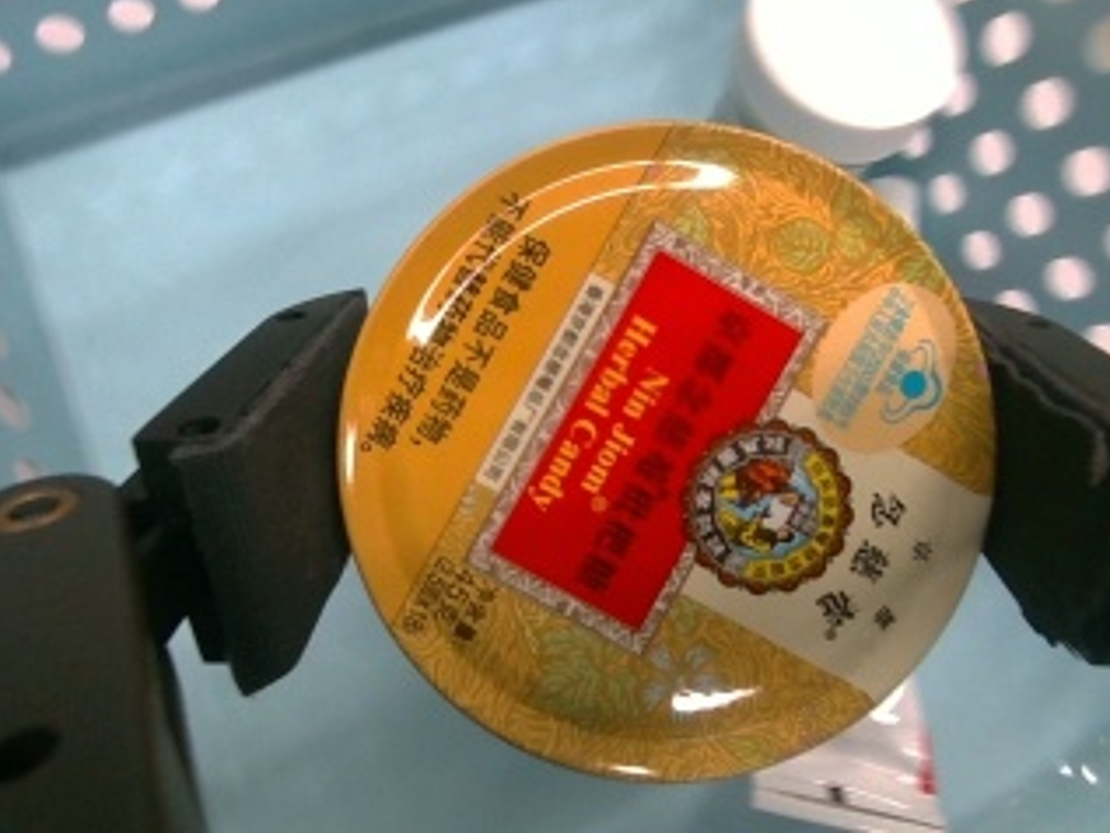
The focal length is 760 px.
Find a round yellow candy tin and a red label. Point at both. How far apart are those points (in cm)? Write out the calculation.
Round yellow candy tin: pixel (667, 418), depth ≈ 7.3 cm
Red label: pixel (698, 351), depth ≈ 7.3 cm
Gap in the image plane ≈ 0.7 cm
Depth gap = 7.3 - 7.3 = 0.0 cm
Total distance = √(gap in the image plane² + depth gap²) = √(0.7² + 0.0²) = 0.7 cm
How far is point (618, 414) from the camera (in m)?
0.073
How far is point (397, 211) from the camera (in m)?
0.177
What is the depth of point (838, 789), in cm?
14.1
